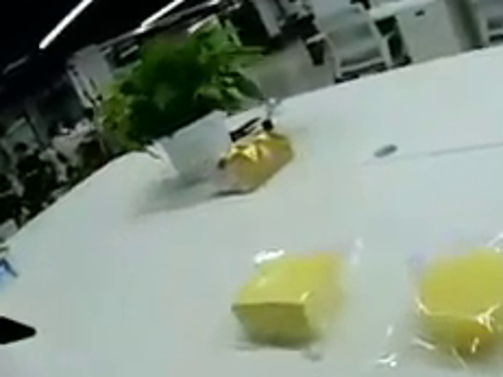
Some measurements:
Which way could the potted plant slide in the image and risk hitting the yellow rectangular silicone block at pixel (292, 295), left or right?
right
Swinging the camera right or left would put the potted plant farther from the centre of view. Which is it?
right
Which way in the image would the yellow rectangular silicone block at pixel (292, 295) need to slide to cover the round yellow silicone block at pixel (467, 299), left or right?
right
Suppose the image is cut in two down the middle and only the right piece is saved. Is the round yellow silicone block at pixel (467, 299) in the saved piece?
yes
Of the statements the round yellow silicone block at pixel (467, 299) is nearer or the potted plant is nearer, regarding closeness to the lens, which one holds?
the round yellow silicone block is nearer
